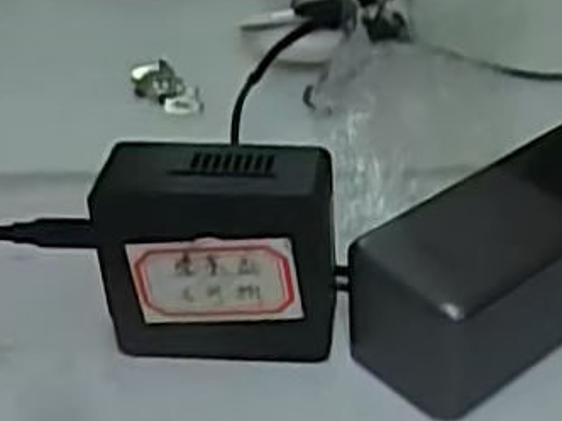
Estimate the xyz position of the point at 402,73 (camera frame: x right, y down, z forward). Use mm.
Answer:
(58, -65, 507)

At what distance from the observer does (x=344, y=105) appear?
1.600 ft

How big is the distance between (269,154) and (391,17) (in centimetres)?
21.5

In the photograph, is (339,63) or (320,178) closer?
(320,178)

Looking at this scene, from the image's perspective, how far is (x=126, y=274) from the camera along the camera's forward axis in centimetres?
37.1

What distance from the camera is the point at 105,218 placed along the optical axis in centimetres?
35.9

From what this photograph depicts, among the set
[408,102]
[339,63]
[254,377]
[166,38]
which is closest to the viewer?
[254,377]

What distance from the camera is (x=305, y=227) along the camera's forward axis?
359 millimetres

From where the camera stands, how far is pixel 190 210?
35.0 cm

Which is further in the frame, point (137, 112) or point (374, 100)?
point (137, 112)

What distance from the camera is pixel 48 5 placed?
0.612 metres

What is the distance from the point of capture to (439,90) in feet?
1.568

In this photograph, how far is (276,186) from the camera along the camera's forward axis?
345mm

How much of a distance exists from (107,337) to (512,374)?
0.145 m

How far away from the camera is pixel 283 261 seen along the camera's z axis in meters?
0.358

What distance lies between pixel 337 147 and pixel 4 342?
0.163 m

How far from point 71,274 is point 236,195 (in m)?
0.073

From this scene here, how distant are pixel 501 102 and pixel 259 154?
0.149 metres

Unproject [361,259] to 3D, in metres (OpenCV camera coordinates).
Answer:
(0.027, 0.017, 0.365)

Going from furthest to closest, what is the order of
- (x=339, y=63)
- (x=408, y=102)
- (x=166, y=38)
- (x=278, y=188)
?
1. (x=166, y=38)
2. (x=339, y=63)
3. (x=408, y=102)
4. (x=278, y=188)

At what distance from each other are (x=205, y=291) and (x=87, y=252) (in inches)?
1.68

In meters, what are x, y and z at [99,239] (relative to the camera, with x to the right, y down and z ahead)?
(-0.061, 0.010, 0.367)
